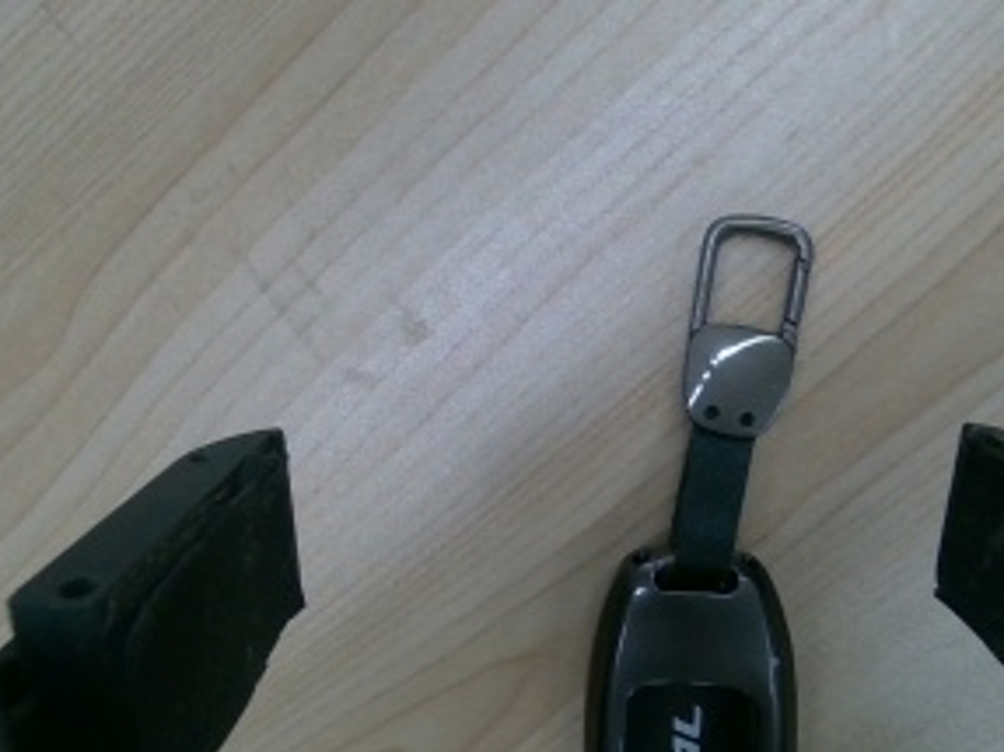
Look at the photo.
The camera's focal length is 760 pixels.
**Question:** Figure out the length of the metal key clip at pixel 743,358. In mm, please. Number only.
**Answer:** 44

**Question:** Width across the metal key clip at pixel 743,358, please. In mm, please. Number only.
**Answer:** 20

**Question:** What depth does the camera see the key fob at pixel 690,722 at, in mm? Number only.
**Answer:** 146

